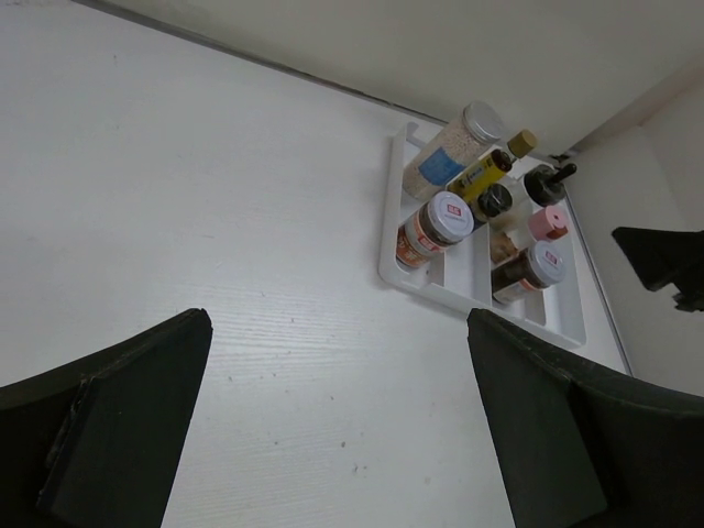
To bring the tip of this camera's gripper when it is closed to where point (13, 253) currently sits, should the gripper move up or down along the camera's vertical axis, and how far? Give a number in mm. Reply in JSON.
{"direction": "up", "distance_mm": 30}

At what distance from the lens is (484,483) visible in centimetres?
49.6

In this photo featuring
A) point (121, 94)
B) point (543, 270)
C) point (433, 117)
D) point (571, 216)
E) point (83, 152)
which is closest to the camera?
point (83, 152)

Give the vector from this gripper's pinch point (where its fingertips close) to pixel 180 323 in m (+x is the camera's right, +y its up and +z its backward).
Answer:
(-0.045, 0.000, 0.023)

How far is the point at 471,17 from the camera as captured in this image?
1.912 feet

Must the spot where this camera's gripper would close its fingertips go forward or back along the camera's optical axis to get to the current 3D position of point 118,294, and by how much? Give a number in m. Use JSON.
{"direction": "forward", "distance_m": 0.228}

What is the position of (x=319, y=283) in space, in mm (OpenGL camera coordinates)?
(-40, -15, -489)

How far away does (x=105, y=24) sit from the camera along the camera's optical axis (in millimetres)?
479

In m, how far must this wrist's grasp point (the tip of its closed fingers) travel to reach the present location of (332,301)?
0.340

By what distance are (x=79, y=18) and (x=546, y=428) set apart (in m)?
0.594

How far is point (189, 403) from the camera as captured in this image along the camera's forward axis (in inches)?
5.21

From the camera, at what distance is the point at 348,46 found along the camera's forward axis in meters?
0.597

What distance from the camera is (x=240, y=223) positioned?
1.534 feet

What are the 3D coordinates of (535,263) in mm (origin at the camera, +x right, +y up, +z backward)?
(233, 9, -554)

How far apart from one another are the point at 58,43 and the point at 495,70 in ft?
1.927

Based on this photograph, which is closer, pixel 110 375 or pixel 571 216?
pixel 110 375

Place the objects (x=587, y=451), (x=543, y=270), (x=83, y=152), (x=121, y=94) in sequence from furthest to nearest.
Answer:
(x=543, y=270) > (x=121, y=94) > (x=83, y=152) > (x=587, y=451)

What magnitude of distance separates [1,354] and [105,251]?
0.365 feet

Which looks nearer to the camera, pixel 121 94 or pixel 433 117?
pixel 121 94

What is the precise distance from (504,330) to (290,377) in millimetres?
341

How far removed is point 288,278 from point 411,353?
0.174 meters

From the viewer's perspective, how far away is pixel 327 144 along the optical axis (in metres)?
0.583

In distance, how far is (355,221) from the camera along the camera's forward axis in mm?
553

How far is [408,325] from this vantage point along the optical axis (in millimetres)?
532

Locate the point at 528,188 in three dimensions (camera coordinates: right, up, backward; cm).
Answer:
(25.0, 11.8, -61.9)

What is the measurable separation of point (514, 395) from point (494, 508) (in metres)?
0.467

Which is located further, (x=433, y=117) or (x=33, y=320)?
(x=433, y=117)
